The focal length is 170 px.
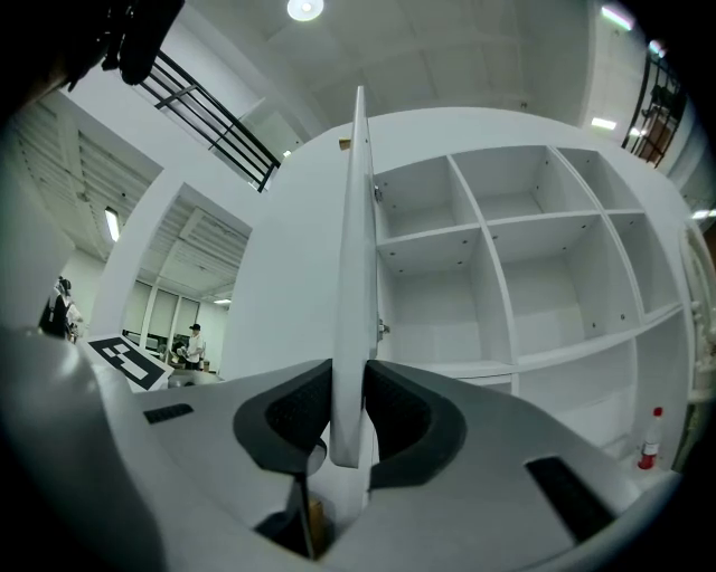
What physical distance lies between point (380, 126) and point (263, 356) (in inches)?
75.30

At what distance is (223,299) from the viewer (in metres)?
4.289

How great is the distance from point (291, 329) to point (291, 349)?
9.9cm

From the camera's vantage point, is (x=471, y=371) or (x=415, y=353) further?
(x=415, y=353)

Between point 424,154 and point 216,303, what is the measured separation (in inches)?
257.05

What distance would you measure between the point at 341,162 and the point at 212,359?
655.3cm

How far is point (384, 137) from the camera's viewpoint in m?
1.031

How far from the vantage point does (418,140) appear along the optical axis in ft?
2.845

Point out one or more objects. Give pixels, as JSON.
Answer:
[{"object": "door", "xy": [359, 257]}]

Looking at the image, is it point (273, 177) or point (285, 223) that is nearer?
point (285, 223)

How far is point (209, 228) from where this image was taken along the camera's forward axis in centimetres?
171.4

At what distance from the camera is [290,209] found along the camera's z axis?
1236 mm

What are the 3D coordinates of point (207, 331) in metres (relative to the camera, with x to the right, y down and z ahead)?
(-4.901, 1.645, 4.343)

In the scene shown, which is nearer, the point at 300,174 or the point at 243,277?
the point at 243,277

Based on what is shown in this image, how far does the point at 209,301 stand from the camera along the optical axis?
14.829 feet

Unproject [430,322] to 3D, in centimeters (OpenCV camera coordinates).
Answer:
(24.1, 13.7, 52.8)

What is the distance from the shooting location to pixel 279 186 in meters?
1.600

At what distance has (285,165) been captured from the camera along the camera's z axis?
1.835 m
